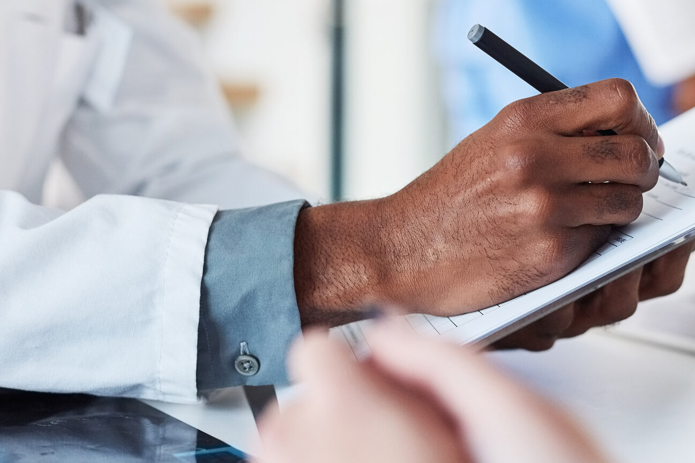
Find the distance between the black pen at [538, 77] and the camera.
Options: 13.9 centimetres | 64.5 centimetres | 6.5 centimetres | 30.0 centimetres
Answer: 64.5 centimetres
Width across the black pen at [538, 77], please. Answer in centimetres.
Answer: 1.0 centimetres
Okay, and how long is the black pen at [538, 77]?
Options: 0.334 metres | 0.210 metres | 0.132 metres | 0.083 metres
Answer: 0.132 metres
